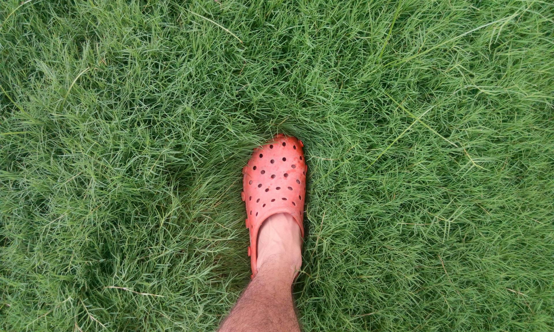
How about the rubber sandal at [274, 186], does it exceed 23 centimeters across? True or false? Answer: false
